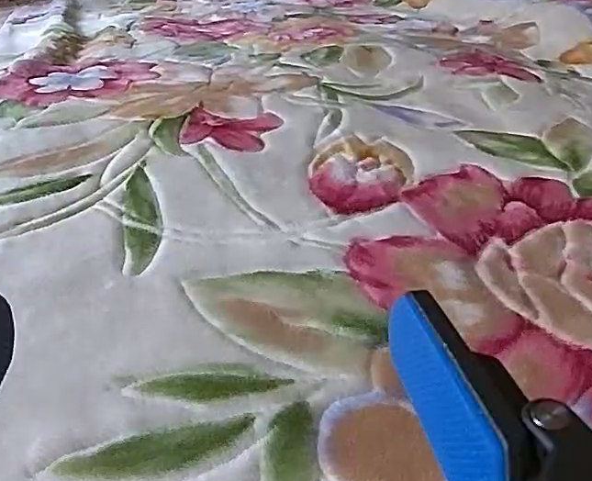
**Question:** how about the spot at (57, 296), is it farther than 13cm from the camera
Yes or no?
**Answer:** yes

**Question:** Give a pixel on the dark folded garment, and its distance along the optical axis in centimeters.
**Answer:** not in frame

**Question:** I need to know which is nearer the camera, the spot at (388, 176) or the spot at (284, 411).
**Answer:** spot at (284, 411)

